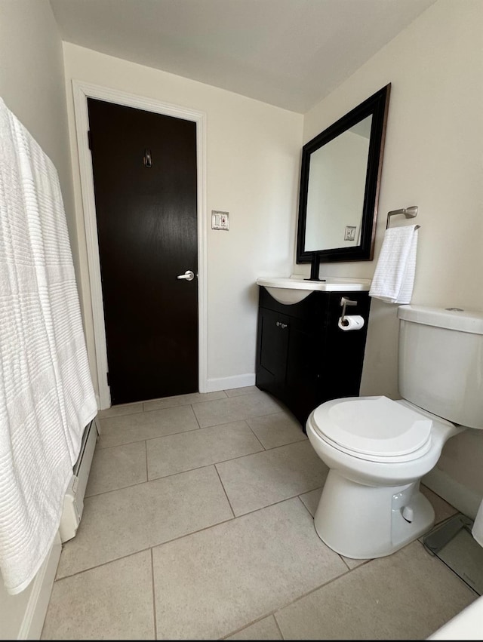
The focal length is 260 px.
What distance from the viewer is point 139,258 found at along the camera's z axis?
168cm

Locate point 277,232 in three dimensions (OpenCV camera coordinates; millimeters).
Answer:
(277, -682, 2010)

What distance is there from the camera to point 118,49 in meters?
1.40

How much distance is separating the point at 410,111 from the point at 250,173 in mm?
964

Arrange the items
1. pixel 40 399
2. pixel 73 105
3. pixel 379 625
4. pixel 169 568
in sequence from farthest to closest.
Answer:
pixel 73 105 → pixel 169 568 → pixel 40 399 → pixel 379 625

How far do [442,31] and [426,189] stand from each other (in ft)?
2.04

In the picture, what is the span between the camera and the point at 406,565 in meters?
0.84

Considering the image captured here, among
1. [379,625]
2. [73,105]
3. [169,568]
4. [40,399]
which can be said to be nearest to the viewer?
[379,625]

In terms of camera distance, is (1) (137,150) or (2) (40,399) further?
(1) (137,150)

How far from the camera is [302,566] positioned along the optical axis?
0.83 meters

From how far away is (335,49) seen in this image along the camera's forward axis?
135 cm

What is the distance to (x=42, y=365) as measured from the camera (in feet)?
2.01

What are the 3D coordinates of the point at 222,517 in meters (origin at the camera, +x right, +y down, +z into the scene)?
(-0.07, 0.76, 1.00)

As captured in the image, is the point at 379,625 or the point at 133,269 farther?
the point at 133,269

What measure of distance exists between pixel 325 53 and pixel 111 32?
1098 mm

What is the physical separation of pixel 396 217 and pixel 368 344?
0.68 m

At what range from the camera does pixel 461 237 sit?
106cm

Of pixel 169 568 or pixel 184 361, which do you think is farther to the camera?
pixel 184 361

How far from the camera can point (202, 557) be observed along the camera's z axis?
33.4 inches

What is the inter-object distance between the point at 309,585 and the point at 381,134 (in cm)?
189

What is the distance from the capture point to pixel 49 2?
116 cm

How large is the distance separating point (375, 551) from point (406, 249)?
116cm

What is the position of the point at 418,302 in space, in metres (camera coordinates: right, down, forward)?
(0.83, -0.09, 1.22)
